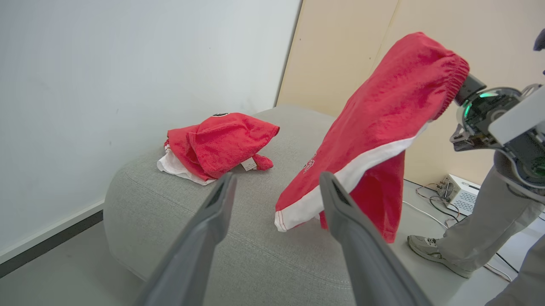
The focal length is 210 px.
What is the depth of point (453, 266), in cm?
78.5
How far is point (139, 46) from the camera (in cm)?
55.5
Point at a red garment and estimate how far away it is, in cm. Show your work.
Position in the image: (213, 145)
Opposite edges: (174, 154), (273, 136)
Apparent size = √((273 − 174)² + (154 − 136)²) = 101 px
True size ≈ 19.5 cm
Depth = focal length × true size / apparent size = 210 × 19.5 / 101 = 40.5 cm
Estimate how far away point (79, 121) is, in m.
0.49
